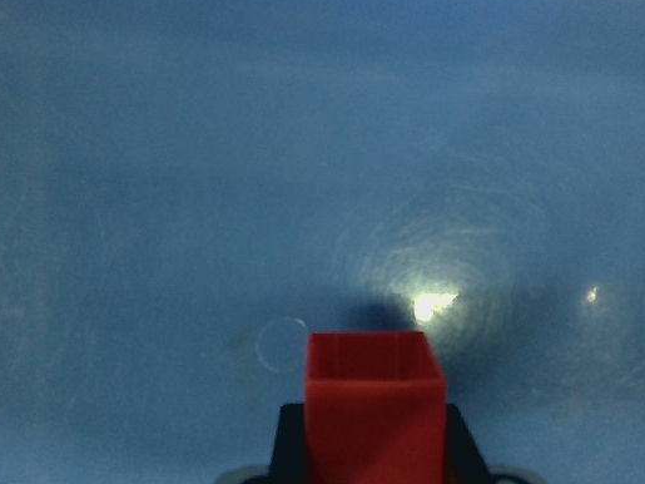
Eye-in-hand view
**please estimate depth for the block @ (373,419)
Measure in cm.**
13.4 cm

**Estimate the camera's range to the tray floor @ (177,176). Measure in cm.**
16.4 cm

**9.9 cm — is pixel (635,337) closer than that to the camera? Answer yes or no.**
no

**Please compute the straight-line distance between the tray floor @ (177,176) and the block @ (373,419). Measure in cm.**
8.5 cm

